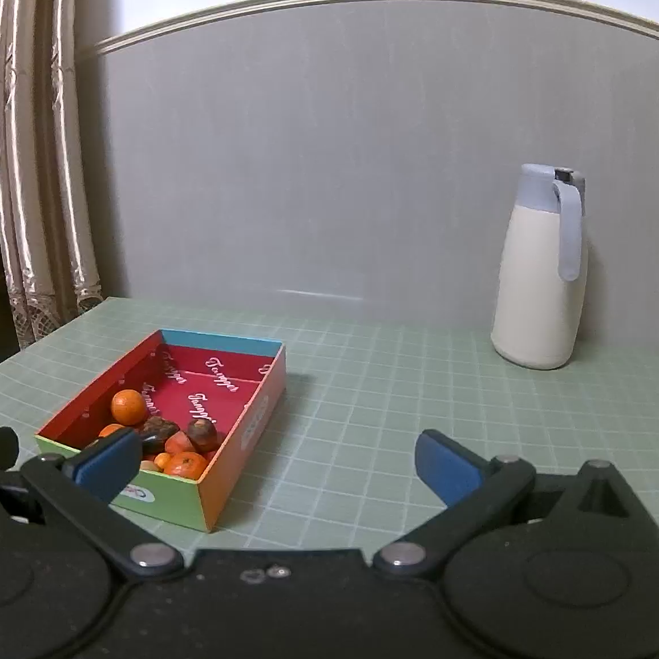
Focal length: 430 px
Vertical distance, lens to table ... 27.1 cm
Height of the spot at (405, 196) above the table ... 20.1 cm
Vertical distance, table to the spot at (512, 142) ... 30.2 cm
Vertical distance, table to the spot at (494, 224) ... 17.1 cm
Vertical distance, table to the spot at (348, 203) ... 18.4 cm
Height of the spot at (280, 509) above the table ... 0.0 cm
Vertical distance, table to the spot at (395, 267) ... 8.5 cm
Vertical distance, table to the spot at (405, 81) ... 38.5 cm
